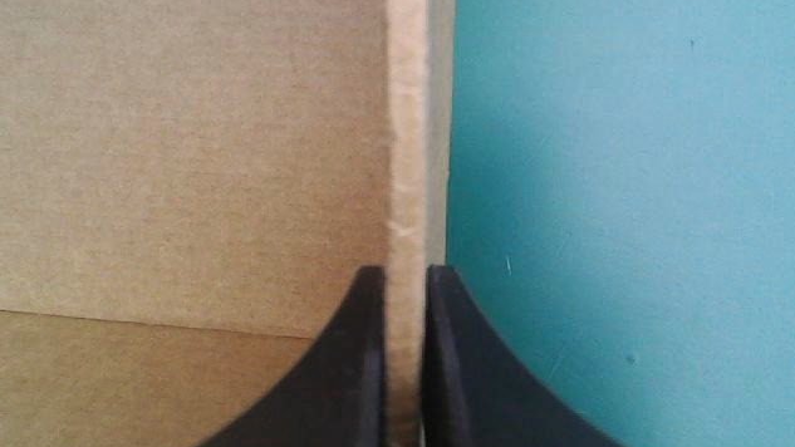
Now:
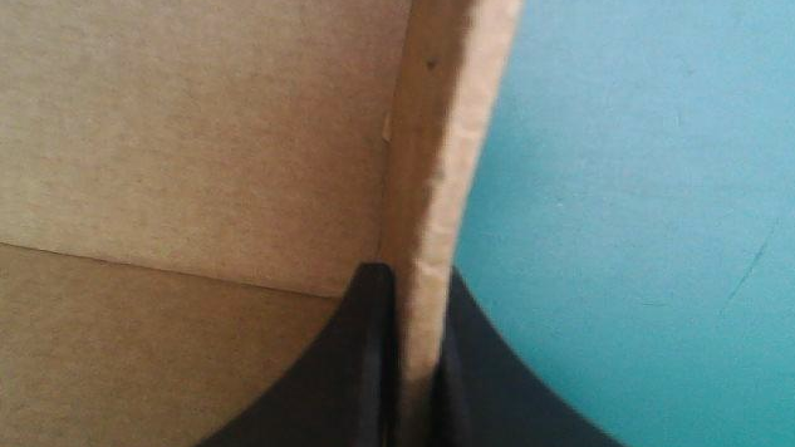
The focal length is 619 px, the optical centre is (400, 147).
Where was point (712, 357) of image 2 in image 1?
hidden
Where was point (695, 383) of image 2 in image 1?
hidden
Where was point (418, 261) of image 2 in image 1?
moved
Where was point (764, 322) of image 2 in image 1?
hidden
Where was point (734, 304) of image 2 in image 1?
hidden
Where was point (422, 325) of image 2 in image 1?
moved
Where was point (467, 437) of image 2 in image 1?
on the gripper
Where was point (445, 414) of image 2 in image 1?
on the gripper
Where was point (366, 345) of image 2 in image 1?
on the gripper
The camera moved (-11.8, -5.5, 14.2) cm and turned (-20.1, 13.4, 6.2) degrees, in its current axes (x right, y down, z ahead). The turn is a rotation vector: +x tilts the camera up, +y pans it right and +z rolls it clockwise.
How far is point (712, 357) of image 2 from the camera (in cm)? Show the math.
Same point in image 1: hidden, so can't triangulate
Estimated depth ≈ 21.4 cm
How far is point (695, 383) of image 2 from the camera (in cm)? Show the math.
Same point in image 1: hidden, so can't triangulate
Estimated depth ≈ 21.6 cm
